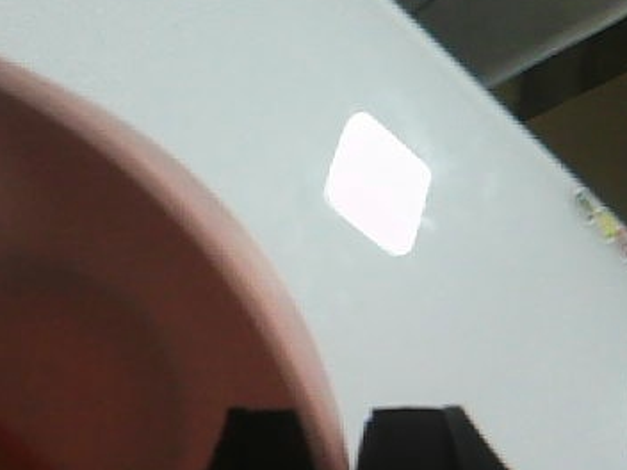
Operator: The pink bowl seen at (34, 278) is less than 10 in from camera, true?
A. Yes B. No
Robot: A
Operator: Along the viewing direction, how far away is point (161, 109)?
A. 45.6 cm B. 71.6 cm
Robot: A
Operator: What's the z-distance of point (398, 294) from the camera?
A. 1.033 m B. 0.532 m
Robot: B
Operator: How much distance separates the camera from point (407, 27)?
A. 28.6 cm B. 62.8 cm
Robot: B
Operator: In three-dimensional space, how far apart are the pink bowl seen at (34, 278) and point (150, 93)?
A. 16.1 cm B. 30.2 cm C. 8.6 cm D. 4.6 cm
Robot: B
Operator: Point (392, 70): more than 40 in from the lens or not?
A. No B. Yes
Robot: A
